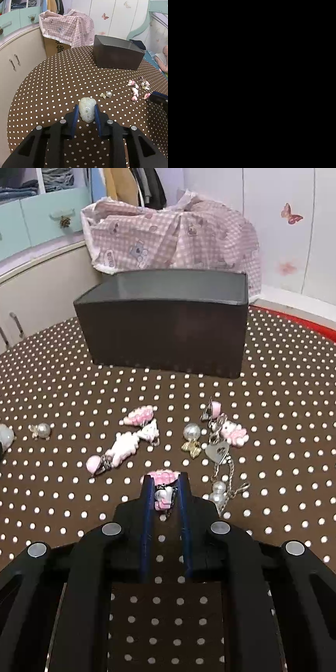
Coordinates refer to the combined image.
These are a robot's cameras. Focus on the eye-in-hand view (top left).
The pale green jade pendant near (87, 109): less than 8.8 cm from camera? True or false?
false

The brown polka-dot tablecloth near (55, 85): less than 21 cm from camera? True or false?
true

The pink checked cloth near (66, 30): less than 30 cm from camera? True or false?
false

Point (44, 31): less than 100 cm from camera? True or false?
true

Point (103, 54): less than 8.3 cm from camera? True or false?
false

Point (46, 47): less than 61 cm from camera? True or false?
false

